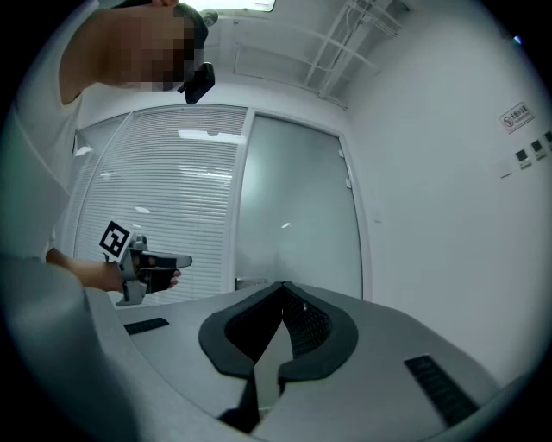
> From the camera's point of view, is the door near (x=297, y=208) or the handle near (x=251, y=282) farther away?
The door is further.
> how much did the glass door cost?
Can't tell from a photo.
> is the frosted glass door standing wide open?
No, it's shut.
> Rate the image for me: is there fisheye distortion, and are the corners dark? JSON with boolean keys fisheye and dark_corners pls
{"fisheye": true, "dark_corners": true}
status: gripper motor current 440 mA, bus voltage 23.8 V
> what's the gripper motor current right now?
440 mA
